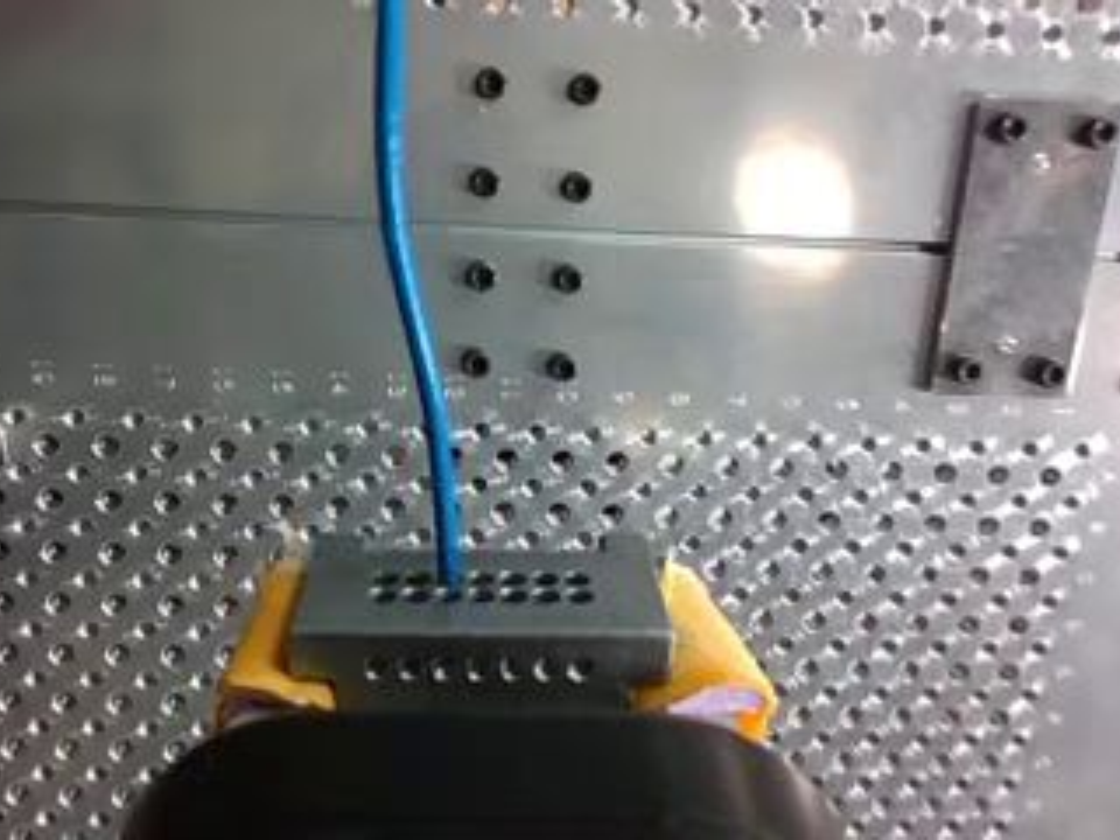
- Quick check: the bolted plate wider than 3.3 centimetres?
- Yes.
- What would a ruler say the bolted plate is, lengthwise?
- Approx. 10 centimetres.
